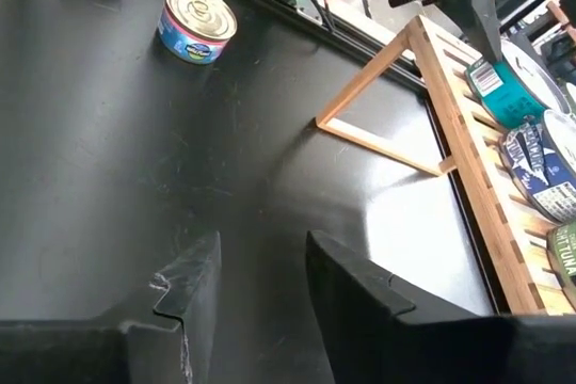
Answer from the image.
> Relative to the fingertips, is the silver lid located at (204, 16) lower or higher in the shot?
higher
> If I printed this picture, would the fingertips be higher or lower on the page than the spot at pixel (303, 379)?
higher
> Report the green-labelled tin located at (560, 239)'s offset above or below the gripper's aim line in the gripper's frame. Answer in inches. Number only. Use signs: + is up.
-2.0
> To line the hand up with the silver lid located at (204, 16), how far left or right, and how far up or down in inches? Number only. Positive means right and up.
-1.9, +4.0
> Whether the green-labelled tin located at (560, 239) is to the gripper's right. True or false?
true
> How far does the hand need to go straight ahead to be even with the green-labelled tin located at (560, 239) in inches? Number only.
4.1
